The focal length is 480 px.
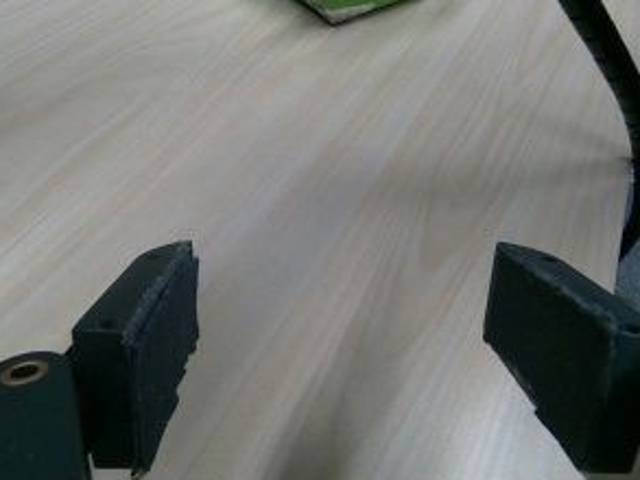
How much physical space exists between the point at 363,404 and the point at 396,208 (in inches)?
3.44

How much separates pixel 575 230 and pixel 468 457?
0.378ft

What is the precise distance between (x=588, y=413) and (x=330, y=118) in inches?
7.45

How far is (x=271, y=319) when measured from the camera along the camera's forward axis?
0.552 feet

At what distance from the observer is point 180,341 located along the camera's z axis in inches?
3.43

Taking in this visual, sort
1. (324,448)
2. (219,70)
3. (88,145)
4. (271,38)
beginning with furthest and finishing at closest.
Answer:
(271,38), (219,70), (88,145), (324,448)

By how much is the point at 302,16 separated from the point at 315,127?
10.5 centimetres

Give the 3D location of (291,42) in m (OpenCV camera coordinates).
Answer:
(-0.017, -0.115, 0.276)

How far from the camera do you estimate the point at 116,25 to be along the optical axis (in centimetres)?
26.9

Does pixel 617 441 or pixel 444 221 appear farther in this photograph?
pixel 444 221

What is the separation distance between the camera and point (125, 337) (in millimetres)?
66

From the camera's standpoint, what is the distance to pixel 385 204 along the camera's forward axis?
8.17 inches

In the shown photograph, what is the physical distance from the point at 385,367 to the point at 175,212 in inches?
4.04

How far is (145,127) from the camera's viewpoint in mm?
220

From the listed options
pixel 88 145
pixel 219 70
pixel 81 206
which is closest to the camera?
pixel 81 206

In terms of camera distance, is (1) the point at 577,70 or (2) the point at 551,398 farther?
(1) the point at 577,70

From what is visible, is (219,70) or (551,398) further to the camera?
(219,70)

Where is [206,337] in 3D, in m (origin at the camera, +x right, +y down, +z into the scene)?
(-0.039, 0.034, 0.162)

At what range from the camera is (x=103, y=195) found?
193mm

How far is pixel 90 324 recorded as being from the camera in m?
0.068

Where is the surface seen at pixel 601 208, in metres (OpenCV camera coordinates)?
(0.128, -0.014, 0.221)

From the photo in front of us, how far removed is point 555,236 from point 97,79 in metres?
0.232

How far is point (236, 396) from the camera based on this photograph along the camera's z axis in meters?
0.151
